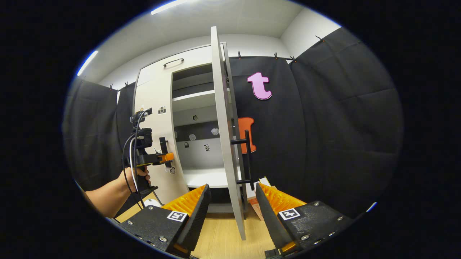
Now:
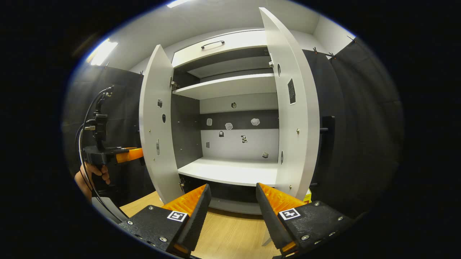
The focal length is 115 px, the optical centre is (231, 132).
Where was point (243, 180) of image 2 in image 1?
[215, 183]
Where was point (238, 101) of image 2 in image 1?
[199, 114]
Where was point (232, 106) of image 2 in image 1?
[194, 119]
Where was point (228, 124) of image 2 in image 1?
[191, 135]
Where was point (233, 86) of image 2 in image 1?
[191, 102]
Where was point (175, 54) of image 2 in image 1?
[141, 72]
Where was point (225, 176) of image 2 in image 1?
[195, 182]
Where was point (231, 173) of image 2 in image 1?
[200, 179]
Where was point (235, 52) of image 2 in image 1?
[193, 70]
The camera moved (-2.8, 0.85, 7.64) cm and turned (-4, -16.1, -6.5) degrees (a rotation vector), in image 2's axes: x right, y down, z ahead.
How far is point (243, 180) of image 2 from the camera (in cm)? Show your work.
Match in image 1: (215, 183)
Lens distortion: too large to triangulate
Depth ≈ 41.8 cm
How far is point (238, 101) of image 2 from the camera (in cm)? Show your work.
Match in image 1: (199, 114)
Lens distortion: small
With the camera's turn undone = (199, 114) rotated by (4, 16.1, 6.5) degrees = (234, 105)
Parallax in x = 234 - 238 = -4 px, too small to triangulate
Depth ≈ 60.6 cm
